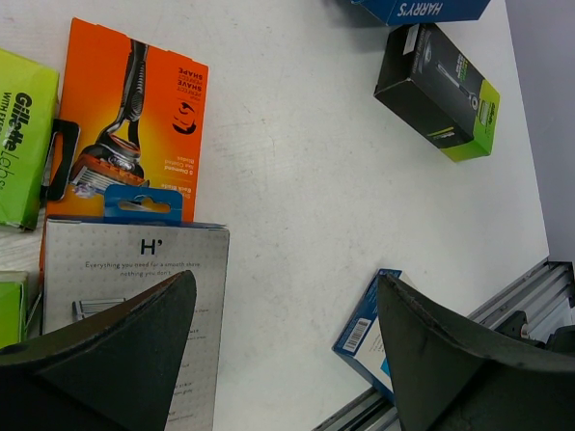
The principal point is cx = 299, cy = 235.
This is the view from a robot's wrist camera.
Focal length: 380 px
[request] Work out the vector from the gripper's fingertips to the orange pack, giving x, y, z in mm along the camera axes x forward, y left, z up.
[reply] (129, 118, 120)
